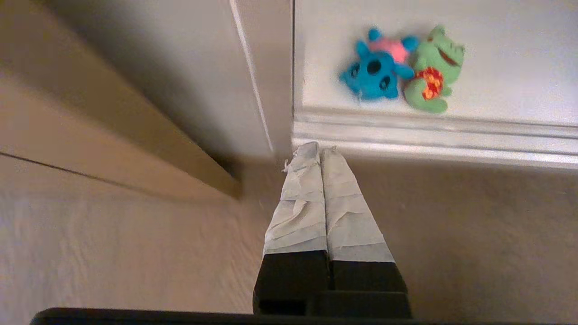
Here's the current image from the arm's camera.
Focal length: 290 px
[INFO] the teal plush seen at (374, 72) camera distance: 68.2 centimetres
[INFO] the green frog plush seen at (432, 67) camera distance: 68.6 centimetres
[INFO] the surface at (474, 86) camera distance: 76.2 centimetres
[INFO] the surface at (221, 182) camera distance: 54.9 centimetres
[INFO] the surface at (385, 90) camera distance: 68.4 centimetres
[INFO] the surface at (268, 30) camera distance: 29.9 centimetres
